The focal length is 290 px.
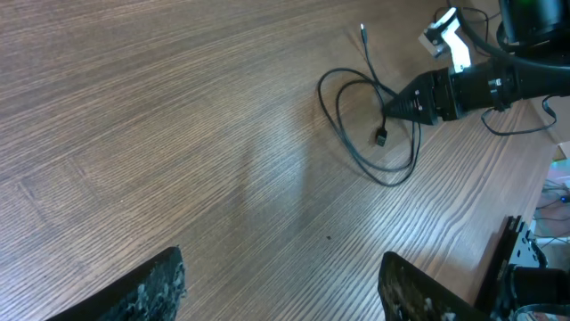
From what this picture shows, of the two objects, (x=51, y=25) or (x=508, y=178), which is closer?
(x=51, y=25)

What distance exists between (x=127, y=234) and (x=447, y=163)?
48.9cm

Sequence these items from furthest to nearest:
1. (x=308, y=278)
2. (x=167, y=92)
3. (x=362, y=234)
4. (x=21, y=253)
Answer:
(x=362, y=234) → (x=308, y=278) → (x=167, y=92) → (x=21, y=253)

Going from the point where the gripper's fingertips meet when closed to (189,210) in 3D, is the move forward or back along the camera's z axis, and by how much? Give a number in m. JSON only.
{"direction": "forward", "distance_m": 0.175}

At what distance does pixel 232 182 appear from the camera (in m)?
0.299

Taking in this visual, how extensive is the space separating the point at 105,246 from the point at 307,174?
21.4 cm

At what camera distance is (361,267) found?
34.9 cm

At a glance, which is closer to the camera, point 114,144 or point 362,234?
point 114,144

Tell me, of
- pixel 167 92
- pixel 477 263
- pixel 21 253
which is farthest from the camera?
pixel 477 263

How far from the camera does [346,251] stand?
345 mm

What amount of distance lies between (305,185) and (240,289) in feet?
0.434

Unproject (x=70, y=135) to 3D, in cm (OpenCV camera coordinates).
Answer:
(-18.0, -2.2, 24.0)

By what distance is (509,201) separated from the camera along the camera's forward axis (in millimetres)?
569

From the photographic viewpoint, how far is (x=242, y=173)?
12.07 inches

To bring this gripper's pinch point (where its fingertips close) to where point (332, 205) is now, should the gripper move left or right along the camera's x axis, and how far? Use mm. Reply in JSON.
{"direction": "right", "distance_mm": 58}

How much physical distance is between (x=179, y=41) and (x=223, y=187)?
0.544ft

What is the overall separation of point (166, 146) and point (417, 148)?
0.378m

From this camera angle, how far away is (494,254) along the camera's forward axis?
494mm

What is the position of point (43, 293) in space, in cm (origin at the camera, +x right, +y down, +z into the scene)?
(-17.5, 9.6, 20.7)

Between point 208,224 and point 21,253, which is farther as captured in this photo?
point 208,224

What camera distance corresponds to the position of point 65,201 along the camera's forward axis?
0.744 ft

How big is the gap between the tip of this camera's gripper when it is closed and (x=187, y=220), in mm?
195

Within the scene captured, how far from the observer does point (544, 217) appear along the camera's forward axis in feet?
7.365

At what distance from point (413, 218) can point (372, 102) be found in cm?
18.1

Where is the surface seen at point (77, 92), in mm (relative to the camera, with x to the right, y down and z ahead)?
(-183, -60, 251)

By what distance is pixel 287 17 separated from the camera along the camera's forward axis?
400mm

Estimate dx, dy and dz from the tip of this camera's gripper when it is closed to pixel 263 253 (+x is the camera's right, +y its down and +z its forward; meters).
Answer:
(-0.022, 0.061, 0.199)
